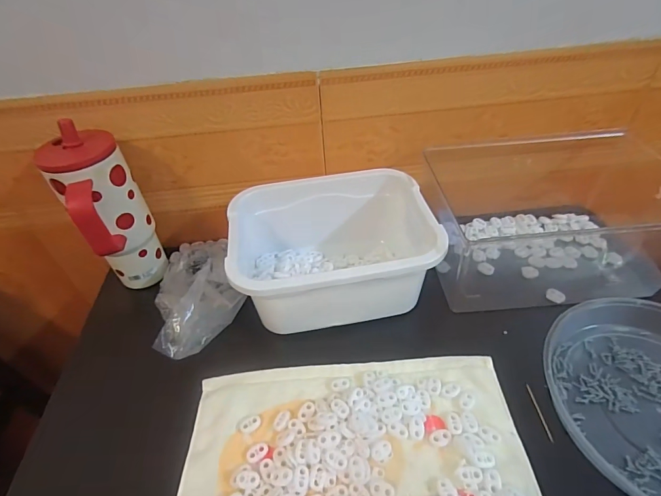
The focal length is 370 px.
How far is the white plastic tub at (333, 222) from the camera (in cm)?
49.2
